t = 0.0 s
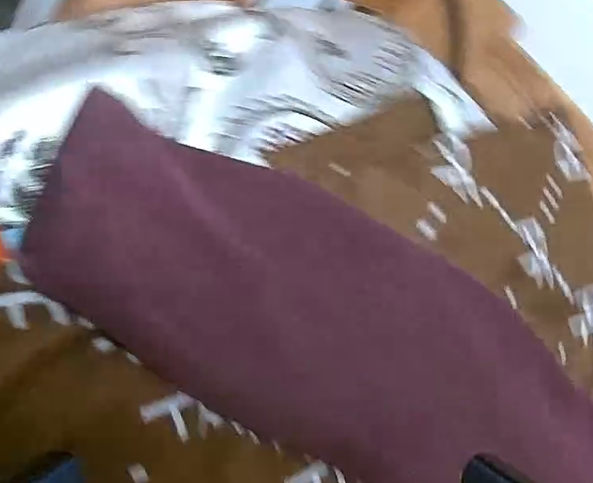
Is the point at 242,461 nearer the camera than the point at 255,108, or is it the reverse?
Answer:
the point at 242,461
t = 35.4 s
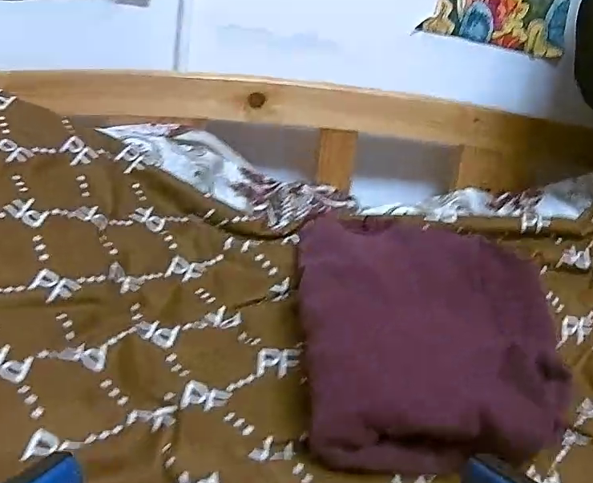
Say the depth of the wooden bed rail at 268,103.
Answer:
28.0 in
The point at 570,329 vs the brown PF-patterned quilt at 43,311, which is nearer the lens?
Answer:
the brown PF-patterned quilt at 43,311
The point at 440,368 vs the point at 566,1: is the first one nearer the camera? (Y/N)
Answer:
Y
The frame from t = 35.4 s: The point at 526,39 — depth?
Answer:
31.2 in
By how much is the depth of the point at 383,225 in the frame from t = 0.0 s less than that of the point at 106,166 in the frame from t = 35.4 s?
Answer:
12.8 in
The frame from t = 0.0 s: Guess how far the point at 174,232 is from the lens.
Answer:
7.3 in
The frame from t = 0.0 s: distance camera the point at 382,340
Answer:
9.1 in
